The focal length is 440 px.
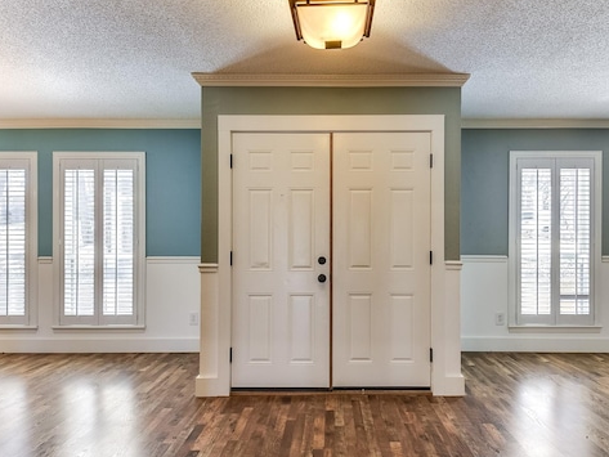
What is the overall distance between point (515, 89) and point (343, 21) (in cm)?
227

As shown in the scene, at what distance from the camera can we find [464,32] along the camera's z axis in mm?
2758

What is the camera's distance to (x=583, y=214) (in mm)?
4623

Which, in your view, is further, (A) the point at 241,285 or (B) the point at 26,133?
(B) the point at 26,133

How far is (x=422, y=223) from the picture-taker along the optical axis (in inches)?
139

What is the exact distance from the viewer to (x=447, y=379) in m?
3.41

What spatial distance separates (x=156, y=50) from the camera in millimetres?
3145

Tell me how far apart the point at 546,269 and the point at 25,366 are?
545cm

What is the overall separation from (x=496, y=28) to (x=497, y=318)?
10.3ft

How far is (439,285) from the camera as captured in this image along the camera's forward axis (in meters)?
3.47

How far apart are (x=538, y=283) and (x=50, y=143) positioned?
18.3 ft

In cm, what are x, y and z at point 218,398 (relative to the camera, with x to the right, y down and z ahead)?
(-67, 133, 346)

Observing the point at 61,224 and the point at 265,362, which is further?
the point at 61,224

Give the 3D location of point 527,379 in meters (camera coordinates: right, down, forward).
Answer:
(1.98, 1.34, 3.76)

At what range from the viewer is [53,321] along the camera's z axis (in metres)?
4.98

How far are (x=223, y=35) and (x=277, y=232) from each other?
4.88ft

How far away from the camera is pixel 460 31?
108 inches

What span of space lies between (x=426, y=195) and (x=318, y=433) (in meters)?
1.96

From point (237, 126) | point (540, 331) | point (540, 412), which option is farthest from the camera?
point (540, 331)

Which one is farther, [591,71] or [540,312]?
[540,312]

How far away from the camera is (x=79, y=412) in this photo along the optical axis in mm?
3229

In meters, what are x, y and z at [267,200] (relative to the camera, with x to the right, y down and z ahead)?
(-0.30, -0.23, 3.61)

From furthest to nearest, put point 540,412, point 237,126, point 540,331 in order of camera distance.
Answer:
point 540,331 → point 237,126 → point 540,412
